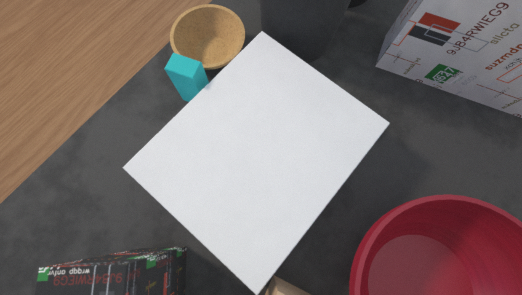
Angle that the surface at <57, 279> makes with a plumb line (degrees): 90
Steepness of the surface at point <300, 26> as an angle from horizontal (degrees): 88
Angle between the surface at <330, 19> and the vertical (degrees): 2
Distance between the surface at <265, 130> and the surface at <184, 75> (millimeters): 90
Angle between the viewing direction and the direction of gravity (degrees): 16
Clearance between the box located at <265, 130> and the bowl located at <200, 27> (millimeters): 10
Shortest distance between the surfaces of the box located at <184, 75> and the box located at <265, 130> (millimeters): 7
